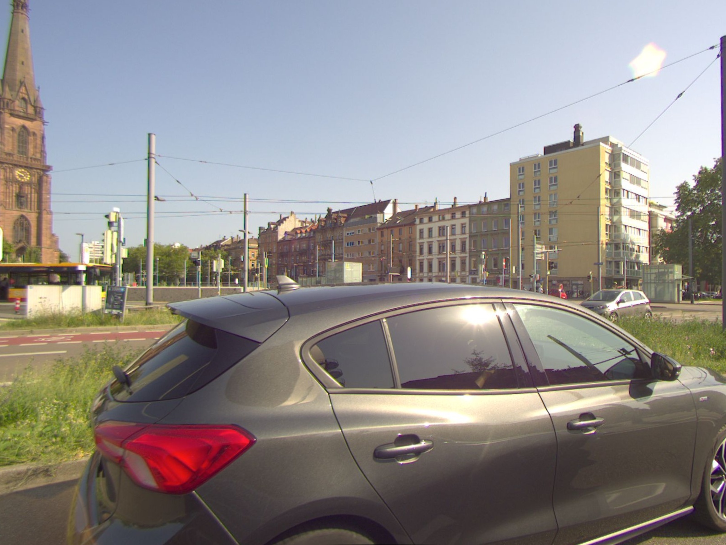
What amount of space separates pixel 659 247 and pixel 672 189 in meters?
10.4

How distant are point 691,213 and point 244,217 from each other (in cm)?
7148

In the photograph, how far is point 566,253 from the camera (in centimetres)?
6941

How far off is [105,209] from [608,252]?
6960 centimetres

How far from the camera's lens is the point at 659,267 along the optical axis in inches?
1944

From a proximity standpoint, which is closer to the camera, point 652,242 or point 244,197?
point 244,197

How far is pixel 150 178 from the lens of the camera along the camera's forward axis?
18359mm

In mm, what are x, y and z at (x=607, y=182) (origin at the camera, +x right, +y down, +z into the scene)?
(38503, -13469, 68342)

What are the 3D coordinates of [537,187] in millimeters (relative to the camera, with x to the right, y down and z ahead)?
(29428, -13760, 73984)

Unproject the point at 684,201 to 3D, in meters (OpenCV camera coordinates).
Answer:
(47.91, -10.08, 64.16)

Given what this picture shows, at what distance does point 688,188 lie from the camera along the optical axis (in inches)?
2590

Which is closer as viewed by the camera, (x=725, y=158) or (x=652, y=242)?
(x=725, y=158)

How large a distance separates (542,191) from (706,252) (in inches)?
970

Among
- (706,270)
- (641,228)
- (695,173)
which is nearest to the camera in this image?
(706,270)

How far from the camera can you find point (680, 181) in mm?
65591

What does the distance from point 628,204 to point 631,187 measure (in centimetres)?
292

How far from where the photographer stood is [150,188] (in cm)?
1828

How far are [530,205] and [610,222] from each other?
12558 mm

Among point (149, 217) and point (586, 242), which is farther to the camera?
point (586, 242)

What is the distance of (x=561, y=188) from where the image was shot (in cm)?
7028

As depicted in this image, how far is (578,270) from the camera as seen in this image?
67878mm

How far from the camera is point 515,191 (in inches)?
3025

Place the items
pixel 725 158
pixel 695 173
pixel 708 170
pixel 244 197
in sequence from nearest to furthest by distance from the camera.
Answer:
pixel 725 158 → pixel 244 197 → pixel 708 170 → pixel 695 173
